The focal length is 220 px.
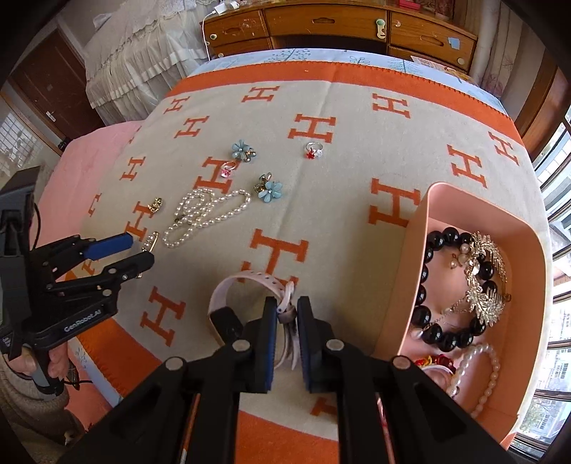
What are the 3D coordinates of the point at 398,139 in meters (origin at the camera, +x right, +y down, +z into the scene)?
(0.114, -0.108, 0.182)

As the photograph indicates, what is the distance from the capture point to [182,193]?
0.688 feet

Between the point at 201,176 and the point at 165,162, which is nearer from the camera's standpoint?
the point at 201,176

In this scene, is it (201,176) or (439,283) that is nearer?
(439,283)

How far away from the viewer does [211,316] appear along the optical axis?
13.8 cm

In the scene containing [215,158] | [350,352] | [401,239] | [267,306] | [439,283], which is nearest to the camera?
[350,352]

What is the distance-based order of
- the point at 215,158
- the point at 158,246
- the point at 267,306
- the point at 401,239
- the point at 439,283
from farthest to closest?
the point at 215,158 → the point at 158,246 → the point at 401,239 → the point at 439,283 → the point at 267,306

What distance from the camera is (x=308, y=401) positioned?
0.410 feet

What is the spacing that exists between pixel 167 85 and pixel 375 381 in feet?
4.965

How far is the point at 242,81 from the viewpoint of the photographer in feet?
0.905

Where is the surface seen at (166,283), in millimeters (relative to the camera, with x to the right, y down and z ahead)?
(-110, 34, 178)

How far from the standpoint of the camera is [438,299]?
0.412 feet

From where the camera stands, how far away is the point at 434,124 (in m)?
0.182

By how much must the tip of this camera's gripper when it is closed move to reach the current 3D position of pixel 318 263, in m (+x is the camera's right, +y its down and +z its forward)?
(0.023, -0.024, 0.029)

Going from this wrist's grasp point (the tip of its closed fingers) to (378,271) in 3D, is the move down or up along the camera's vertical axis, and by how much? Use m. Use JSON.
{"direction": "up", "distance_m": 0.018}

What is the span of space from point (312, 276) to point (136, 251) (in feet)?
0.616

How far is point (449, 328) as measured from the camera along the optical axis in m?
0.115

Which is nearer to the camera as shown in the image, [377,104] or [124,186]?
[377,104]

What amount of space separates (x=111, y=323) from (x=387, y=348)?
26.6 centimetres

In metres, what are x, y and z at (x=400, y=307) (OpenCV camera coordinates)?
(0.066, 0.035, 0.109)

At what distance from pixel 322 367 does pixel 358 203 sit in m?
0.133

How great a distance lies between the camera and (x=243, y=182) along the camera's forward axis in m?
0.196

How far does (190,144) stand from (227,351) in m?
0.255

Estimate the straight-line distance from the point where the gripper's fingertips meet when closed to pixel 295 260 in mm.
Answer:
42

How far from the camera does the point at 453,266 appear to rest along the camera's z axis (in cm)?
12.7

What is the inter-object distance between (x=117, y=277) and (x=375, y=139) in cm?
26.5

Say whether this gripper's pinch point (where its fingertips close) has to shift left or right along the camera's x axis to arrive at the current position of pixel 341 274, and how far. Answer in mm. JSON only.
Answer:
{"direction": "right", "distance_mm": 38}
